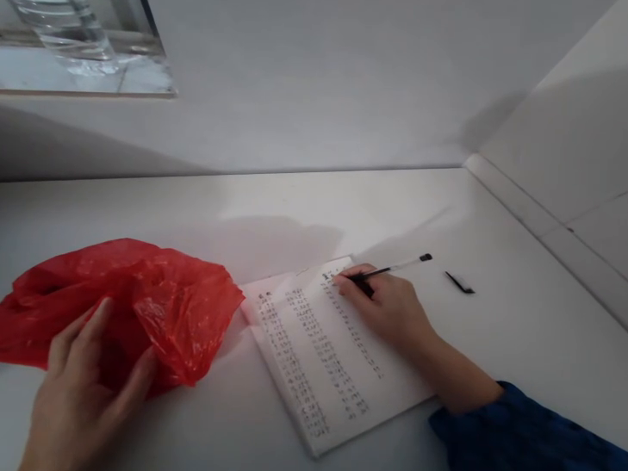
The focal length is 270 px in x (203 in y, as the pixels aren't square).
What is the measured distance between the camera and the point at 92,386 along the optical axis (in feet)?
0.667

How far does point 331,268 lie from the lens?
357 mm

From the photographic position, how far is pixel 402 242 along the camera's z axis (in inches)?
16.01

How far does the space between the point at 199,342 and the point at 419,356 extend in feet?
0.668

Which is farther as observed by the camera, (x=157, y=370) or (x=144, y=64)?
(x=144, y=64)

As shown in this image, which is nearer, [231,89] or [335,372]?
[335,372]

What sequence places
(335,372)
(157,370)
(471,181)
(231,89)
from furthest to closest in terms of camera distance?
(471,181), (231,89), (335,372), (157,370)

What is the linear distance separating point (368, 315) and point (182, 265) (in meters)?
0.196

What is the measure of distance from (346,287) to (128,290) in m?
0.222

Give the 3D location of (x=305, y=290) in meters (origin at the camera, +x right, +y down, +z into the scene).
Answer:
(-0.009, 0.089, 0.332)

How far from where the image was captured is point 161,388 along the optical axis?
0.782 feet

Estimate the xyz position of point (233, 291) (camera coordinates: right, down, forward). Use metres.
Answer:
(-0.067, 0.061, 0.225)

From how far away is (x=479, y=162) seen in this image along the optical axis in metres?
0.543

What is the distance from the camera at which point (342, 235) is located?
405 millimetres

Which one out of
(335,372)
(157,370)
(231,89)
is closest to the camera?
(157,370)

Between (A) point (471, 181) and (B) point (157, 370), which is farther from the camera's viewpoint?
(A) point (471, 181)

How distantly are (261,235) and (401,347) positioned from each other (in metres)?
0.246

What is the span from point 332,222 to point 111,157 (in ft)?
1.088

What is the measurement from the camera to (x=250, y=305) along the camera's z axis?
0.310 m

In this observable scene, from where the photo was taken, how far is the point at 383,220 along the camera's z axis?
0.437 meters

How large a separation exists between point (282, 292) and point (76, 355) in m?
0.188

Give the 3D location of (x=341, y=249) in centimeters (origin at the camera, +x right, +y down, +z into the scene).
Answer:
(4.0, 2.5, 38.6)

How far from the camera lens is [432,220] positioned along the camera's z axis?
0.452m
